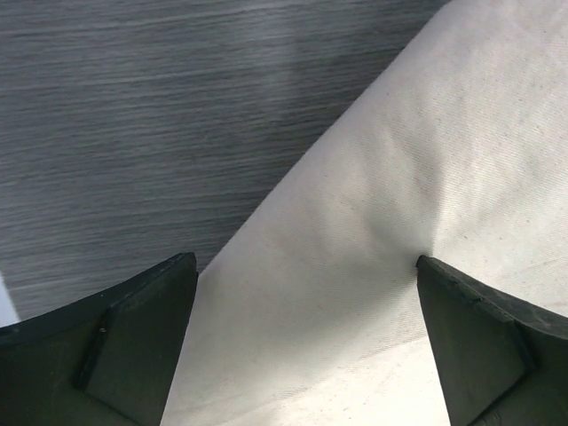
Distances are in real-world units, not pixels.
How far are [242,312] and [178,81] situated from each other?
0.112 metres

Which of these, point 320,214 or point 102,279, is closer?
point 320,214

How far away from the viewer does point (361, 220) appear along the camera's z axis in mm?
130

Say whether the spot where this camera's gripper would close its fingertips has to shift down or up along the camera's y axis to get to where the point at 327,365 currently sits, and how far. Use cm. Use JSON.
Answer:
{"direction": "down", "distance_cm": 4.3}

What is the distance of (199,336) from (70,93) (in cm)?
12.8

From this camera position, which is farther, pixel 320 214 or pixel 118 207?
pixel 118 207

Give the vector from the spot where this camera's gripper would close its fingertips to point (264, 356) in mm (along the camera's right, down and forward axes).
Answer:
(-16, 38, 2)

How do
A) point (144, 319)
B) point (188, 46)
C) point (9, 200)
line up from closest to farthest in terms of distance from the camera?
point (144, 319) → point (188, 46) → point (9, 200)

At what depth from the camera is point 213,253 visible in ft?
0.700

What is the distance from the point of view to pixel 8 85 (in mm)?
185

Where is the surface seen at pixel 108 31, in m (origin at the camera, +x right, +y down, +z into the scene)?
(-0.078, -0.082, 0.178)

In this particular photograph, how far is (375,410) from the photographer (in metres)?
0.166

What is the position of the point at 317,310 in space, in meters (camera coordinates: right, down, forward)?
(0.013, 0.037, 0.143)

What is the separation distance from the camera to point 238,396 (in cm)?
15.7

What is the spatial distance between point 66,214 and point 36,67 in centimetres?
7.1

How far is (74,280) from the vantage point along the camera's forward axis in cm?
21.6

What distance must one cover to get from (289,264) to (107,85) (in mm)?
124

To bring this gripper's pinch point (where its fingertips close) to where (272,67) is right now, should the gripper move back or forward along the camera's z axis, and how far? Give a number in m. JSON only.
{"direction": "forward", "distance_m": 0.035}

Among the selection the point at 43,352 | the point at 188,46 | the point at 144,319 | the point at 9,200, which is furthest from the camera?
the point at 9,200

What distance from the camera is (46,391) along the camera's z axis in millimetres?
68

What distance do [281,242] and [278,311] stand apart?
2.7cm

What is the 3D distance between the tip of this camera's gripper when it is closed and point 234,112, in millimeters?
86

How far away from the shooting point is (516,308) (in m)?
0.086

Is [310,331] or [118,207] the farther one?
[118,207]

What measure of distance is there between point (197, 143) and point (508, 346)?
0.161m

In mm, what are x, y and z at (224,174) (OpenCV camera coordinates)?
(-30, -20, 199)

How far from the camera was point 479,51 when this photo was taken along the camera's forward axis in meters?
0.116
